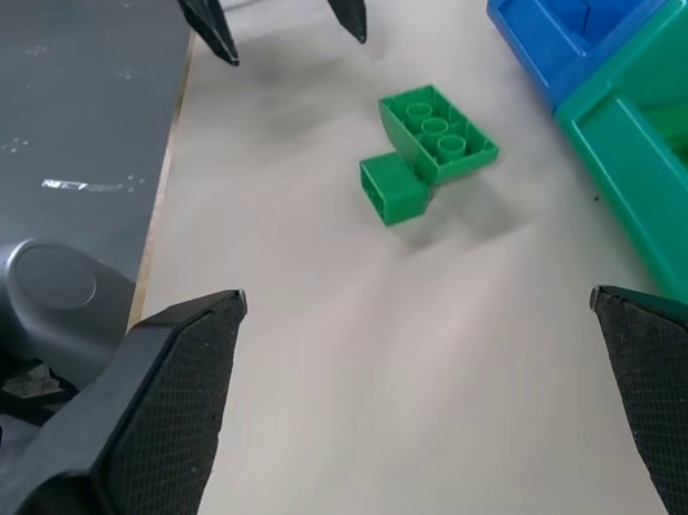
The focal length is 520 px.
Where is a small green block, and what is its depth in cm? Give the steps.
Location: (397, 193)
Edge pixels: (375, 157), (413, 217)
Size in the image = sqrt((413 - 375)^2 + (217 - 157)^2) = 71 px
True size: about 3.3 cm
Distance from the camera = focal length * true size / size in the image = 520 * 3.3 / 71 = 24.2 cm
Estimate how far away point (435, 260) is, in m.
0.225
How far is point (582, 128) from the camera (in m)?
0.219
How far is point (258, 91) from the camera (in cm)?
31.5
